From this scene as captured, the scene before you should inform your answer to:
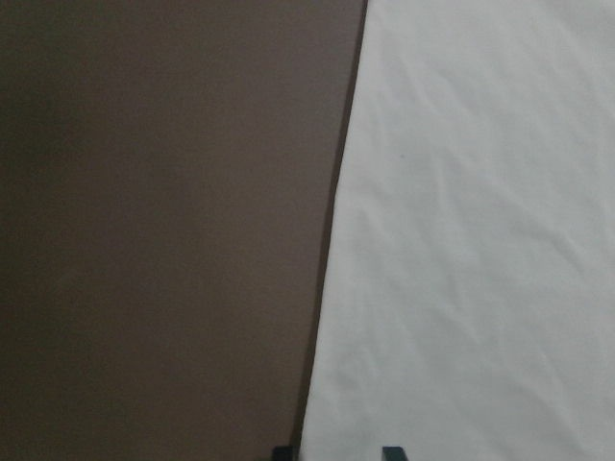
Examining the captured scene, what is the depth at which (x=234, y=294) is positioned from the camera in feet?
0.534

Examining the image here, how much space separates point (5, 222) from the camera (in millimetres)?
150

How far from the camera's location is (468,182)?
193mm

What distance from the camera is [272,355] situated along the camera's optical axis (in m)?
0.162

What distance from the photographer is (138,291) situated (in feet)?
0.510

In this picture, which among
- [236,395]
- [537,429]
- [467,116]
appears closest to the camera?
[236,395]

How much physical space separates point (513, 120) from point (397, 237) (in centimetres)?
8.3

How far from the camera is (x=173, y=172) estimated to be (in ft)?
0.545

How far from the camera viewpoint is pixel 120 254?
0.513 feet

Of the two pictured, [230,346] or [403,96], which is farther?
[403,96]

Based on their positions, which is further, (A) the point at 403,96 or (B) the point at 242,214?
(A) the point at 403,96

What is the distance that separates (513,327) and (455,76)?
11.3 cm

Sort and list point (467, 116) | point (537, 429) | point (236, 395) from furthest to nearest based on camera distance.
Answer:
point (467, 116)
point (537, 429)
point (236, 395)

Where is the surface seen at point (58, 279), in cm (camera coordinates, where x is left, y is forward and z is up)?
(8.4, 15.0, -1.6)

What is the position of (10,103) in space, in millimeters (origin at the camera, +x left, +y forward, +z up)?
(106, 158, 46)

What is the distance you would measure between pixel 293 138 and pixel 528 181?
0.108 metres

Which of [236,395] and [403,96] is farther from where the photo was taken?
[403,96]

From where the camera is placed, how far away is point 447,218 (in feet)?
0.615

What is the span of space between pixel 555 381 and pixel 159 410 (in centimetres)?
15.6

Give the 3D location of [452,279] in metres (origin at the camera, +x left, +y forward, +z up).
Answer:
(-0.059, 0.182, -0.019)

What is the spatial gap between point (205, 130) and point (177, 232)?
4.2 centimetres

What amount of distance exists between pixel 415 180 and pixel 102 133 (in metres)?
0.123

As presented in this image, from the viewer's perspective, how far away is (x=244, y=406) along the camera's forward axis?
156 mm
